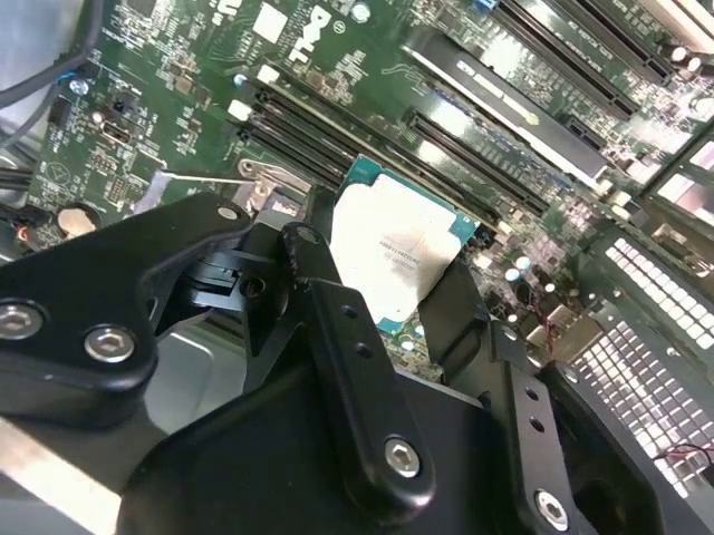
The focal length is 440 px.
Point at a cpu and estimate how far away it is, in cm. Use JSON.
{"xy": [396, 260], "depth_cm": 14.5}
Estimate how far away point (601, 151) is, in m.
0.23
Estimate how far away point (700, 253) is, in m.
0.20
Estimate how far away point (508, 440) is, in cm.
7.9
